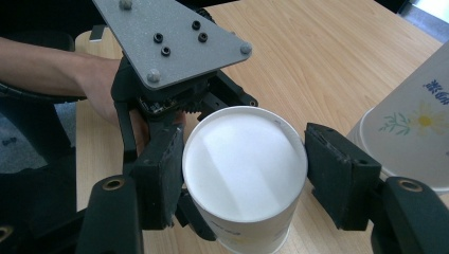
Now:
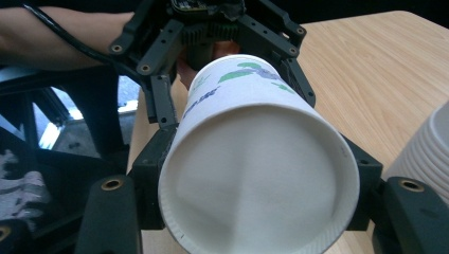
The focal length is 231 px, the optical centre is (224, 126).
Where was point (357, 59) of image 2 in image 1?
[301, 39]
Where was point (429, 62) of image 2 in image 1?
[362, 41]
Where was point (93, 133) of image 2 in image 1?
[30, 139]
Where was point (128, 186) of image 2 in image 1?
on the gripper
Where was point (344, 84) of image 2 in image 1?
[290, 68]
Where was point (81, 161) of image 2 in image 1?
[20, 179]
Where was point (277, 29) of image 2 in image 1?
moved
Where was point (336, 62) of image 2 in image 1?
[282, 44]
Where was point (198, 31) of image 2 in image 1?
moved
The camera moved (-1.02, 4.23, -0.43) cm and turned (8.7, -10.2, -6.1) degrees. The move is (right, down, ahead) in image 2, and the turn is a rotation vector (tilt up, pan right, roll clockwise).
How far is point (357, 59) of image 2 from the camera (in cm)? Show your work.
Match in image 1: (301, 39)
Lens distortion: small
With the camera's turn undone = (301, 39) rotated by (-8.7, 10.2, 6.1) degrees = (353, 83)
Shift in y = 83 − 59 = 24 px
Pixels from centre = 83 − 126 = -43 px
Depth = (focal length × move down − pixels from centre × move ahead) ÷ shift = (231 × 4.23 − (-43) × (-0.43)) ÷ 24 = (977.13 − 18.49) ÷ 24 = 958.64 ÷ 24 = 39.9 cm
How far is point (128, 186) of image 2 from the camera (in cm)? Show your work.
Match in image 1: it moves with the camera, so can't triangulate
Depth ≈ 6.8 cm
